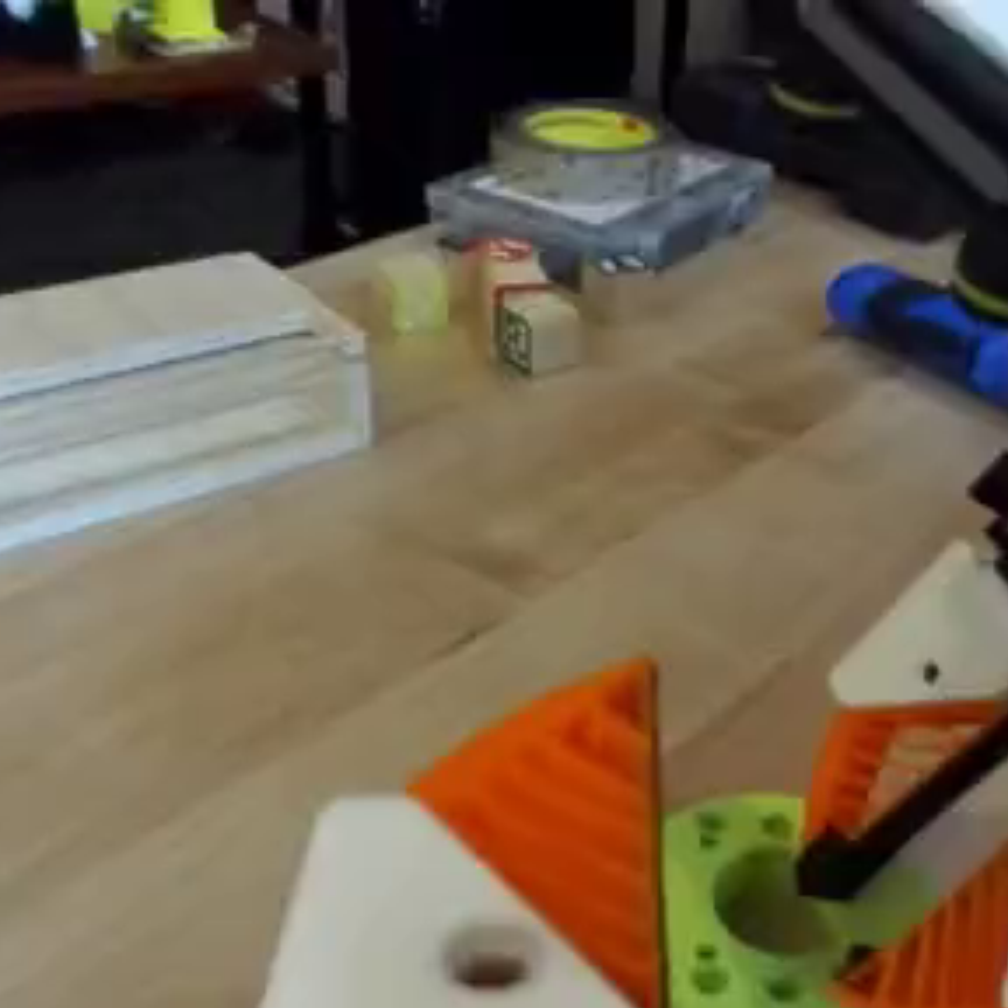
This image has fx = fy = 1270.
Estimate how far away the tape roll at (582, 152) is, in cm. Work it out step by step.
Physical size ≈ 10.5 cm
Edges: (495, 152), (673, 152)
Apparent size = 673 - 495 = 178 px
Depth = focal length × physical size / apparent size = 1270 × 10.5 / 178 = 74.9 cm
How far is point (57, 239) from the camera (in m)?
2.833
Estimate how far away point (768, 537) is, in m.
0.531
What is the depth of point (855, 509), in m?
0.555
